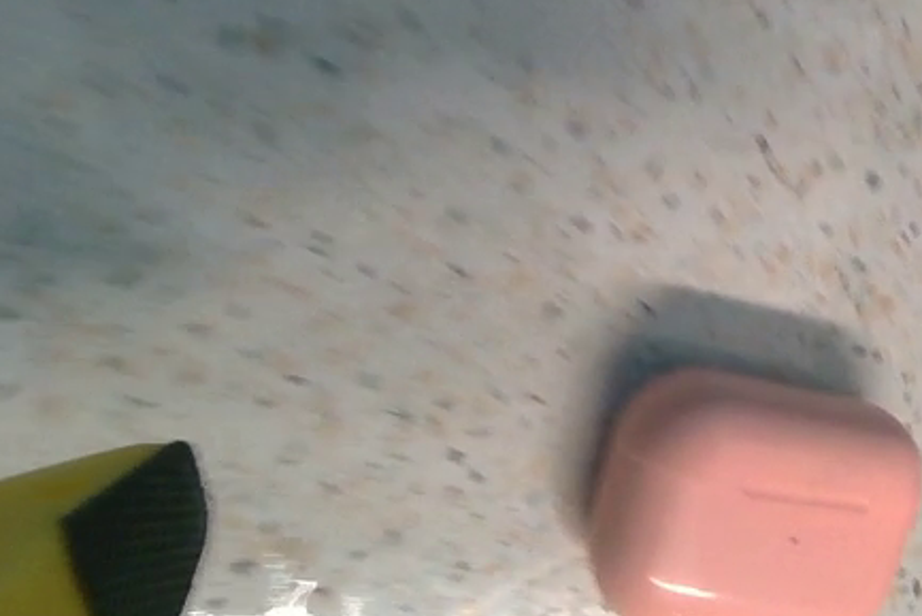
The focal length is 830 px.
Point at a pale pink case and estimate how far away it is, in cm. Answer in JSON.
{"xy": [759, 501], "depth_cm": 13.4}
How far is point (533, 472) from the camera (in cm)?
14.3
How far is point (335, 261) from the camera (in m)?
0.128
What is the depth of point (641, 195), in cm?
14.4
